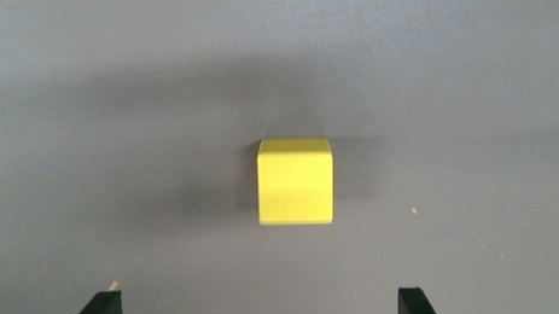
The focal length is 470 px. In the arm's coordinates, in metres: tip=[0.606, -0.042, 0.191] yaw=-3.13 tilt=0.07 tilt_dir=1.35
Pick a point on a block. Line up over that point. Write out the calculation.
Block: at (293, 181)
Where the gripper would land: (276, 177)
Offset right in the picture ~ 0.012 m
Offset up in the picture ~ -0.003 m
Picture right, in the arm's axes = (cos(yaw), sin(yaw)) = (cos(-3.13), sin(-3.13)) = (-1.000, -0.012)
Picture up, in the arm's axes = (-sin(yaw), cos(yaw)) = (0.012, -1.000)
Move = offset right * picture right + offset up * picture up = 0.012 * (-1.000, -0.012) + (-0.003) * (0.012, -1.000) = (-0.012, 0.003) m
New position = tip + move = (0.606, -0.042) + (-0.012, 0.003) = (0.594, -0.039) m
Distance to move = sqrt((-0.012)**2 + 0.003**2) = 0.012 m
Lined up already (within 0.02 m)? 0.012 < 0.02, so yes
